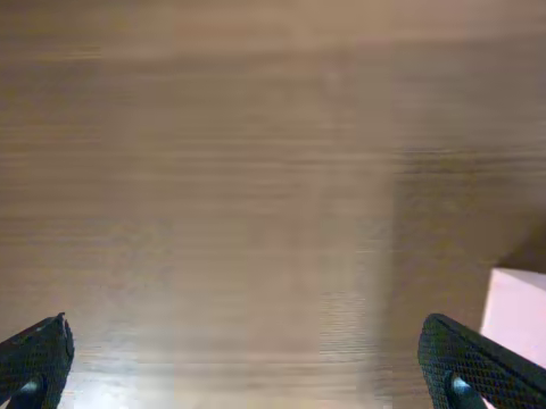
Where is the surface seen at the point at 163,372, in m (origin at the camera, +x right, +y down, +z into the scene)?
(-0.094, 0.144, 0.309)

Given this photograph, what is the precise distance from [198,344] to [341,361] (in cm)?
11.8

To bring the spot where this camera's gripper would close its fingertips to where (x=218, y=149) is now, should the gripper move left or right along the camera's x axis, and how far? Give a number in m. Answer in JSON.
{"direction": "left", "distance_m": 0.036}

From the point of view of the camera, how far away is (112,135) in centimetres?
30.1

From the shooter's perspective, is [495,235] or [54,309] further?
[54,309]

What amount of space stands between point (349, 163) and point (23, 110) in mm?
280

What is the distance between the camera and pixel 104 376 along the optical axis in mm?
313

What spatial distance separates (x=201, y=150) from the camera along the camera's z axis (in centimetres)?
29.7

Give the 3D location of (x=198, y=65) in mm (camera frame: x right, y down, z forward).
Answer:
(-60, -112, 293)

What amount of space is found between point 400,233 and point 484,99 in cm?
11.6

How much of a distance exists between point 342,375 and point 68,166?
0.29 metres

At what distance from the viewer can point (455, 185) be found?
28.6cm

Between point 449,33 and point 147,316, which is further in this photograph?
point 147,316

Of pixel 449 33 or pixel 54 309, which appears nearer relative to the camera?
pixel 449 33

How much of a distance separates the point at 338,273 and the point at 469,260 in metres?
0.10

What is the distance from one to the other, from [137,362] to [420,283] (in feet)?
0.80

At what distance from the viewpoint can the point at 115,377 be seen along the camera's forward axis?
31.2cm

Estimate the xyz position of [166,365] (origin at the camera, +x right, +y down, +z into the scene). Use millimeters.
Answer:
(-91, 138, 309)

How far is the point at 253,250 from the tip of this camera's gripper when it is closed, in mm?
204

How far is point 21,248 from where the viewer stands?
0.31m

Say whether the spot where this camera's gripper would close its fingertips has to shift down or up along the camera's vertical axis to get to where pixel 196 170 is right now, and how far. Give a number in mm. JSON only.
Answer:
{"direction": "up", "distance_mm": 61}

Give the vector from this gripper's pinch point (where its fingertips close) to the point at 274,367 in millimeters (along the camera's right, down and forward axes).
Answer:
(8, 100, 208)

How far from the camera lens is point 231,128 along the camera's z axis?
11.59 inches

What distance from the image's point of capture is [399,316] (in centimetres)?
29.4

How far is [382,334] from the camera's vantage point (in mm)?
296
